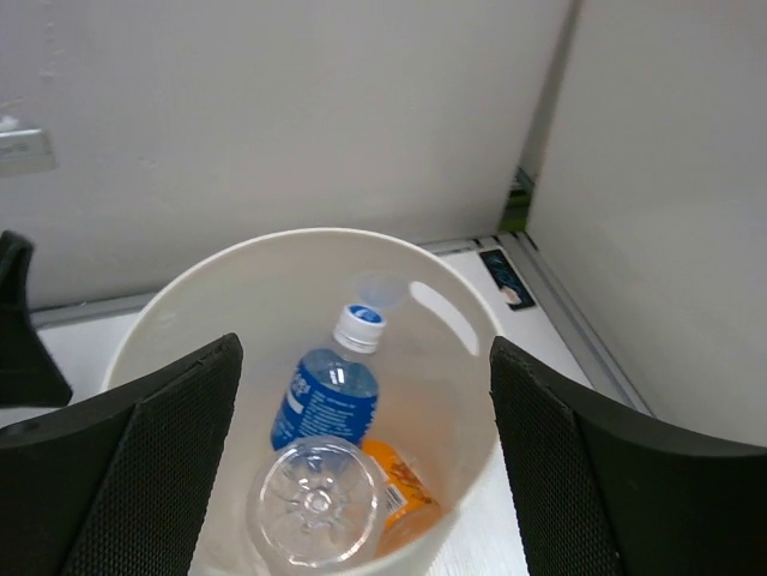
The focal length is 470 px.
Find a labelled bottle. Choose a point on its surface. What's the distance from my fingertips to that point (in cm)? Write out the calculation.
Where the fingertips would meet: pixel (363, 347), depth: about 14.9 cm
Labelled bottle: pixel (331, 396), depth: about 30.5 cm
Forward = object depth - fingertip depth = 30.5 - 14.9 = 15.6 cm
Right of the fingertips: about -2.8 cm
Down from the fingertips: about 4.9 cm
Distance = sqrt(forward^2 + right^2 + down^2) = sqrt(15.6^2 + (-2.8)^2 + 4.9^2) = 16.6 cm
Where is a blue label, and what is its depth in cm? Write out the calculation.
Position in the image: (313, 411)
Edges: (281, 402), (361, 437)
Apparent size = sqrt((361 - 281)^2 + (437 - 402)^2) = 87 px
Real size: about 5.9 cm
Depth = focal length * real size / apparent size = 470 * 5.9 / 87 = 31.9 cm
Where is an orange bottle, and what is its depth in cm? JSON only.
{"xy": [414, 510], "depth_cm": 33.1}
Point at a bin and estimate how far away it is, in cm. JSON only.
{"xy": [276, 288], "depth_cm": 30.1}
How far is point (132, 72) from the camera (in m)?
0.436
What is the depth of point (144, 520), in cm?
9.1
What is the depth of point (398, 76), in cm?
50.3
